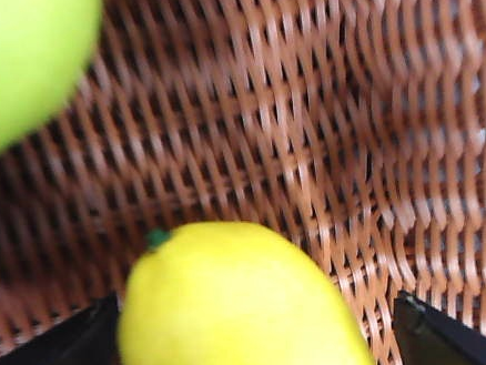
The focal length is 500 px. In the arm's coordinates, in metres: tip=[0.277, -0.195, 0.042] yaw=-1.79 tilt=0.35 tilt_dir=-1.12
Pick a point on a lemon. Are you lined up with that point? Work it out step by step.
Lemon: at (250, 364)
Spot straight below the gripper: (257, 309)
Gap right in the picture: about -0.009 m
Gap up in the picture: about -0.002 m
Picture right, in the arm's axes = (cos(yaw), sin(yaw)) = (cos(-1.79), sin(-1.79)) = (-0.217, -0.976)
Picture up, in the arm's axes = (-sin(yaw), cos(yaw)) = (0.976, -0.217)
Move = gap right * picture right + gap up * picture up = -0.009 * (-0.217, -0.976) + (-0.002) * (0.976, -0.217) = (0.000, 0.009) m
Goal = tip + move = (0.277, -0.195) + (0.000, 0.009) = (0.277, -0.186) m
Distance to move = sqrt(0.000^2 + 0.009^2) = 0.009 m
Lined up (within 0.02 m)? 0.009 < 0.02, so yes
